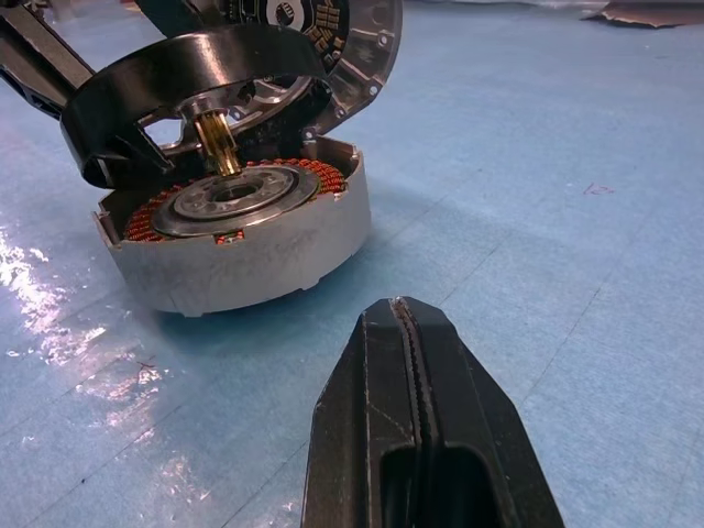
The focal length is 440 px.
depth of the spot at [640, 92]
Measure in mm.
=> 293 millimeters
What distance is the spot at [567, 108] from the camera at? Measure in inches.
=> 11.1 inches
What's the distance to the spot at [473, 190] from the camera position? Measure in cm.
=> 21.1 centimeters
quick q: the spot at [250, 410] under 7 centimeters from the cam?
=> No
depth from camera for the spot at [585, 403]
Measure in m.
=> 0.118 meters
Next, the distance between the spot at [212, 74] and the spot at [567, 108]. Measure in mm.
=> 249 millimeters
